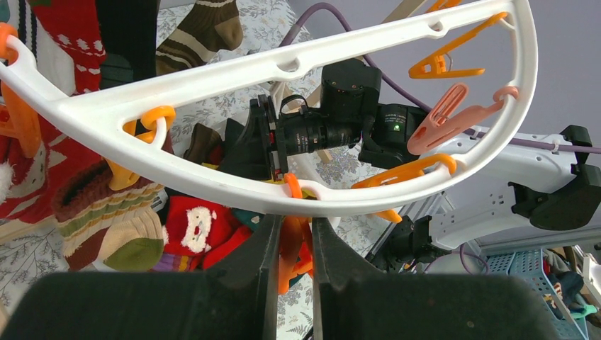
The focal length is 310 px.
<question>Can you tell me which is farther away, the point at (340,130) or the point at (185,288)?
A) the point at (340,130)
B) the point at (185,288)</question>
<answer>A</answer>
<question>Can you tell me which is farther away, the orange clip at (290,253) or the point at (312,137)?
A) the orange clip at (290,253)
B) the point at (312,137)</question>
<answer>B</answer>
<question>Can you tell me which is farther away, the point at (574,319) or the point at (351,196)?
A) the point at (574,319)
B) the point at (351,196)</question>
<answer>A</answer>
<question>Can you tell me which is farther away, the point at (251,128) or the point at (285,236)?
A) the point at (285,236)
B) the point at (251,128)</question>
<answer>B</answer>
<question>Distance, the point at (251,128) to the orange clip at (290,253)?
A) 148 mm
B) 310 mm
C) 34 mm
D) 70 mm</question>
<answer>B</answer>
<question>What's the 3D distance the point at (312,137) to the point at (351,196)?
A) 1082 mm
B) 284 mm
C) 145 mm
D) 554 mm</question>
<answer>B</answer>
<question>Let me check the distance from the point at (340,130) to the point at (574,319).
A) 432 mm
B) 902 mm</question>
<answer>B</answer>
